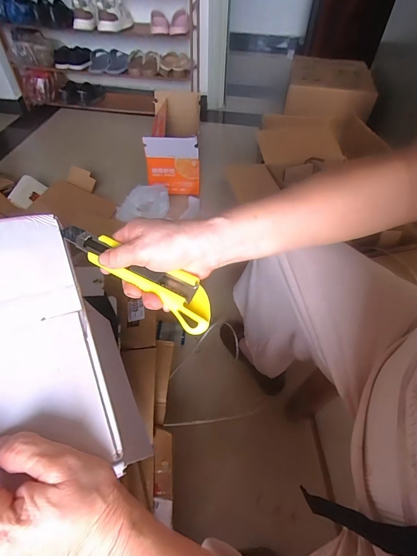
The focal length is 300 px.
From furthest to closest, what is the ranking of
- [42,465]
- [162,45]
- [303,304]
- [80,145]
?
[80,145], [162,45], [303,304], [42,465]

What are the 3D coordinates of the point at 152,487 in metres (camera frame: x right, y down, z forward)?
(-0.101, 0.381, 0.554)

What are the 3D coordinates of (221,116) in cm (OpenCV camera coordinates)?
(7.6, -93.2, 176.4)

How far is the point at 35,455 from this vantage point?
0.192 metres

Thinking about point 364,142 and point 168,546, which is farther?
point 364,142

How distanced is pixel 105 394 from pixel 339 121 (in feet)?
4.756

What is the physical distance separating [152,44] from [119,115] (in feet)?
1.261

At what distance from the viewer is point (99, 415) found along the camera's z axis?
0.240 m

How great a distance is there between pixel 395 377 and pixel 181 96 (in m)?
1.328

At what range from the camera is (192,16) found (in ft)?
4.522

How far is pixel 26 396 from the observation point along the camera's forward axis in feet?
0.775

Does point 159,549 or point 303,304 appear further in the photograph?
point 303,304

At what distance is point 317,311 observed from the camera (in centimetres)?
45.0

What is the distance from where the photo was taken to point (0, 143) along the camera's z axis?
1.535m

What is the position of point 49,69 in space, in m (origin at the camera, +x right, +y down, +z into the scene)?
(-0.786, -1.027, 1.503)

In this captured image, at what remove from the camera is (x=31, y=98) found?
1585 millimetres

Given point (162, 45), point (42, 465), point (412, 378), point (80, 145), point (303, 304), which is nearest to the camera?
point (42, 465)

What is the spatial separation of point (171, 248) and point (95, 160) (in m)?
1.790

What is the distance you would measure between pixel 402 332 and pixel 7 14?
1883 mm

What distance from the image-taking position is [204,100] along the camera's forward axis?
165.6 cm

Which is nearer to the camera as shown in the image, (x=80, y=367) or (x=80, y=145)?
(x=80, y=367)

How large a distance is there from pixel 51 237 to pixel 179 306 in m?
0.161

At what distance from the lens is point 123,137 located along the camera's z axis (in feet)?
5.825
